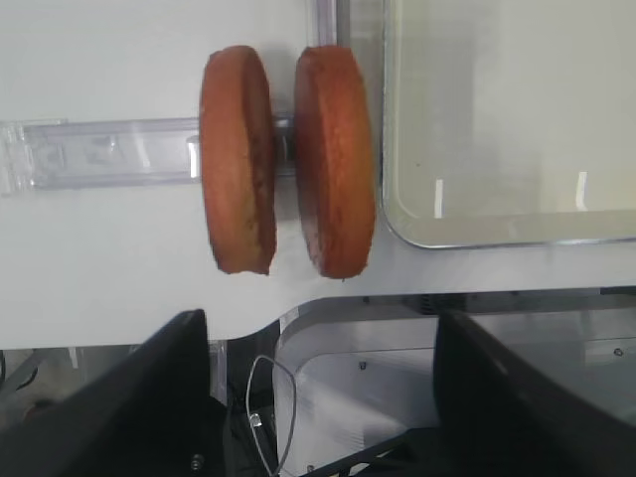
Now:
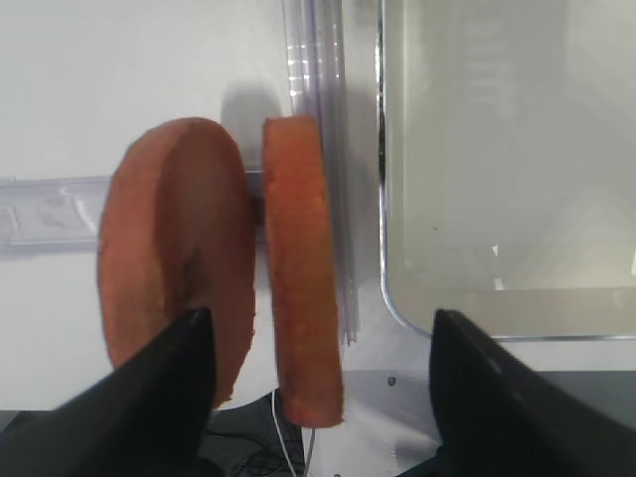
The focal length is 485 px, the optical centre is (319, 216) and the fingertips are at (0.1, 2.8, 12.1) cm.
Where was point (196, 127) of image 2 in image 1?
[251, 56]
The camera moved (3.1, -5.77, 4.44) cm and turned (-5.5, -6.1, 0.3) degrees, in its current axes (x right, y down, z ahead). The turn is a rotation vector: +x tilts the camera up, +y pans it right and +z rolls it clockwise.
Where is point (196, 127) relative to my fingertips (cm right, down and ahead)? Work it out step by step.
In image 1: (251, 56)
Lens distortion: small
Corrected for the turn = (251, 56) rotated by (5.5, 6.1, -0.3) degrees = (301, 5)
Disparity in y = 5 − 127 = -122 px
Pixels from centre = 5 − 216 = -211 px
Depth = (focal length × move down − pixels from centre × move ahead) / disparity = (485 × (-5.77) − (-211) × 4.44) / (-122) = (-2798.45 − (-936.84)) / (-122) = -1861.61 / (-122) = 15.3 cm
Right of the camera = (x − centre x) × depth / focal length = (196 − 319) × 15.3 / 485 = -3.9 cm
Down from the camera = (y − centre y) × depth / focal length = (127 − 216) × 15.3 / 485 = -2.8 cm
Offset = (right, down, depth) − fingertips = (-3.9, -2.8, 15.3) − (0.1, 2.8, 12.1) = (-4.0, -5.6, 3.2) cm
Is that point where the fingertips would close? no
